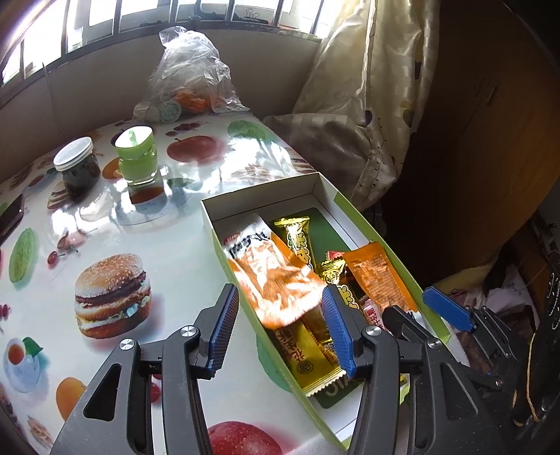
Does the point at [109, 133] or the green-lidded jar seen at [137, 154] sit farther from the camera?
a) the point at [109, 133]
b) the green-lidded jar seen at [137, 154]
a) the point at [109, 133]
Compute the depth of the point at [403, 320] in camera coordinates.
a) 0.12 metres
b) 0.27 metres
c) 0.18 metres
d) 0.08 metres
a) 0.12 metres
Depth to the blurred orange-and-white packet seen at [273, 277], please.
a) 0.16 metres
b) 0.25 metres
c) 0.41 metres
a) 0.16 metres
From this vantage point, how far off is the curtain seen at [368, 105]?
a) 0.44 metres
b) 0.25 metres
a) 0.44 metres
